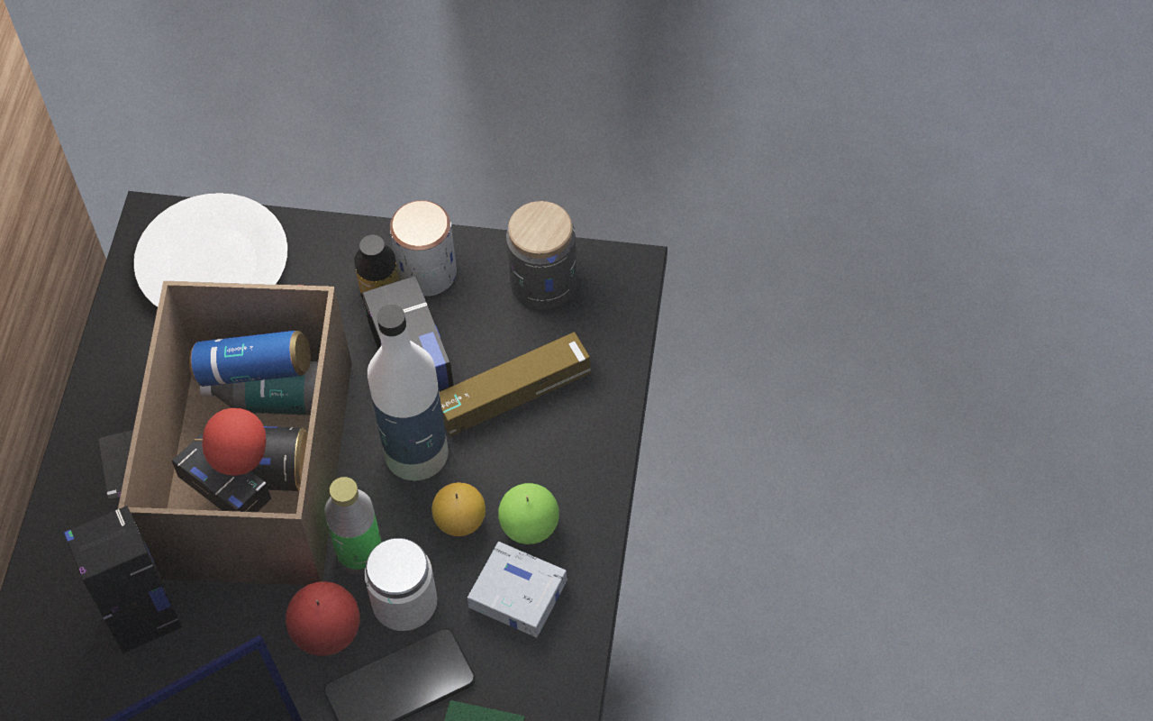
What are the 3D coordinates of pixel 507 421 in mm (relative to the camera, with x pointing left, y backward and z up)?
(83, -2369, -73)

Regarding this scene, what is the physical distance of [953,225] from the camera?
10.971ft

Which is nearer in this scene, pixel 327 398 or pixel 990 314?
pixel 327 398

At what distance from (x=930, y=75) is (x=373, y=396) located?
166.9cm

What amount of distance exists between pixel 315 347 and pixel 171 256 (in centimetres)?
26.1

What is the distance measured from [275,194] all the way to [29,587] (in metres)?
1.27

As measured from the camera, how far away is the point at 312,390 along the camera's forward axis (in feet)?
7.63

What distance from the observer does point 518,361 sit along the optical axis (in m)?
2.37

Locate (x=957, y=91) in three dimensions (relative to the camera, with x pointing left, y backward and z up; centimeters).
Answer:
(-67.8, -349.5, 47.8)

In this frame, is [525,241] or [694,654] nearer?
[525,241]

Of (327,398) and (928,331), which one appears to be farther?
(928,331)

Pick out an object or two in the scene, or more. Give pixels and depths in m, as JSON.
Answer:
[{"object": "bottle", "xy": [406, 401], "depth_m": 2.172}]

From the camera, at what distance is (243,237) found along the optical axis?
2.51 meters

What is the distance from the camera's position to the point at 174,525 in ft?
7.04

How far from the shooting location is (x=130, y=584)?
210.7 cm

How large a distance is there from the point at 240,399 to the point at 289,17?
57.39 inches

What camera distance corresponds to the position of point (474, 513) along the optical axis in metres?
2.25

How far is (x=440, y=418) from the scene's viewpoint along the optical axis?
7.424ft
